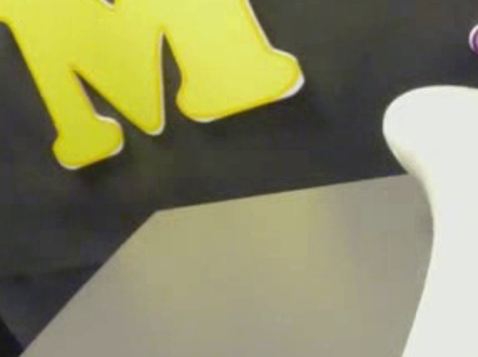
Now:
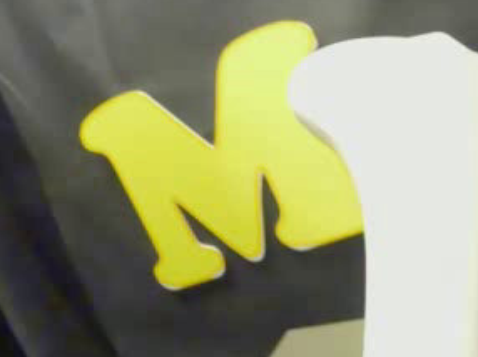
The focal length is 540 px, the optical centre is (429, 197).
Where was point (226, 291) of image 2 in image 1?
[126, 169]
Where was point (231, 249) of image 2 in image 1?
[130, 121]
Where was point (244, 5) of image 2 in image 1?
out of view
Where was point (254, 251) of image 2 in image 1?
[154, 123]
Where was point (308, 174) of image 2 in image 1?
[213, 37]
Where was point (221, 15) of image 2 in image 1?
out of view
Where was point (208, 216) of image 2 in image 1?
[106, 84]
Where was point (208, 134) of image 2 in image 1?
out of view
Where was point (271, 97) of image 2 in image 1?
out of view
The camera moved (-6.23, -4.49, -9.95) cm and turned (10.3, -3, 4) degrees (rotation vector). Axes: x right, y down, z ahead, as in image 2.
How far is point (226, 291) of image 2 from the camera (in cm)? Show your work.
In image 1: (126, 169)
Lens distortion: too large to triangulate
Depth ≈ 69.1 cm
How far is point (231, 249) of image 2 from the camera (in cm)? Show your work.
In image 1: (130, 121)
Lens distortion: too large to triangulate
Depth ≈ 67.6 cm
